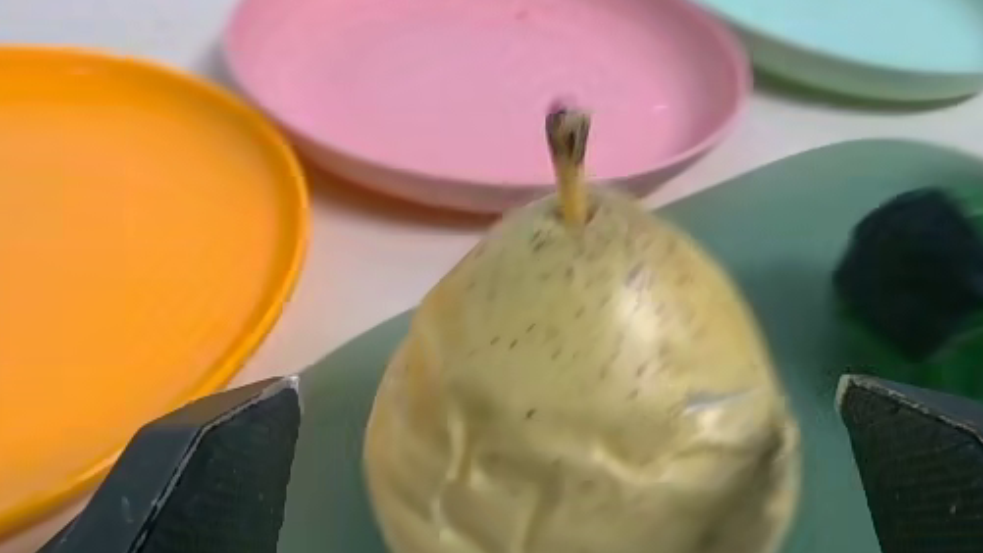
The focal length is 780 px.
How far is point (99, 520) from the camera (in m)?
0.06
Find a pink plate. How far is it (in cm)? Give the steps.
Position in the image: (413, 59)
Opposite edges: (234, 75), (748, 75)
Span in pixels = 748 - 234 = 514 px
True span ~ 18.8 cm
Distance from the camera = focal length * true span / span in pixels = 780 * 18.8 / 514 = 28.5 cm
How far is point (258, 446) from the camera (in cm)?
8.6
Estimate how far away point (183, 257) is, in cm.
22.0
